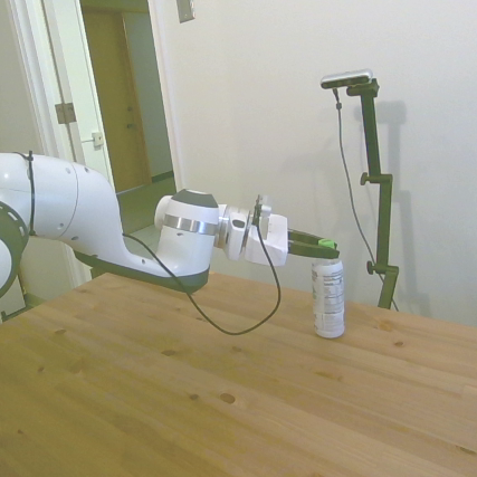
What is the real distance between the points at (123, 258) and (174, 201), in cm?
14.0
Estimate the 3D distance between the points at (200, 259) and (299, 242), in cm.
19.6
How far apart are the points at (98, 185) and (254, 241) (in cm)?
28.8
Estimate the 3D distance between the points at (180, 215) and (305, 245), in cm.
24.5
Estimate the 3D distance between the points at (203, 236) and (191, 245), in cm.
2.6
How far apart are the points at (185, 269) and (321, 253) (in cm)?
26.1
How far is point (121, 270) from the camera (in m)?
0.675
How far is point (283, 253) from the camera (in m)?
0.755
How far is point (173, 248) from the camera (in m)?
0.742
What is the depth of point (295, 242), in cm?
81.3
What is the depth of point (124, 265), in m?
0.676
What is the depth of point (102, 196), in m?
0.618
